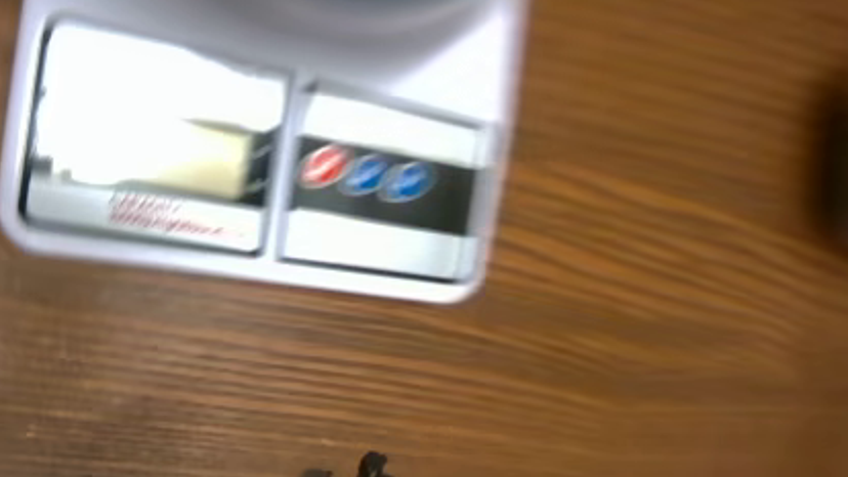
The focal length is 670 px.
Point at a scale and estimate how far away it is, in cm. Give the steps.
Location: (261, 115)
Endpoints: (14, 63), (509, 128)
Apparent size = sqrt((509 - 14)^2 + (128 - 63)^2) = 499 px
True size ≈ 15.4 cm
Depth = focal length * true size / apparent size = 670 * 15.4 / 499 = 20.7 cm
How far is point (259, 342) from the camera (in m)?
0.218
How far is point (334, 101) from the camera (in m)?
0.206
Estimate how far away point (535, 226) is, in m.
0.261
